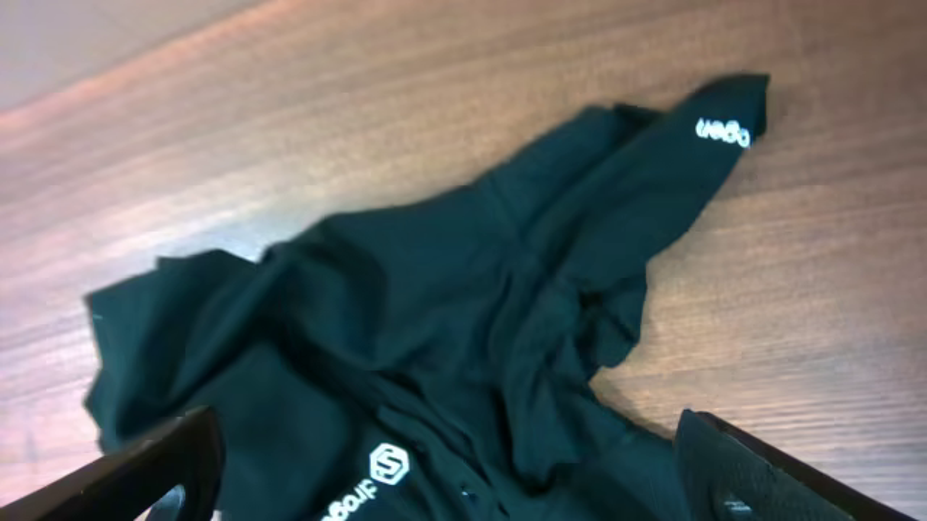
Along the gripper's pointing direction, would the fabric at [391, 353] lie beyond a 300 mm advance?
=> no
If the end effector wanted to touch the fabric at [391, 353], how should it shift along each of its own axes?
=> left 43 mm, down 103 mm, forward 169 mm
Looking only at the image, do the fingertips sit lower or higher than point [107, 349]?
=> lower
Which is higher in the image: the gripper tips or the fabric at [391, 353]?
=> the fabric at [391, 353]
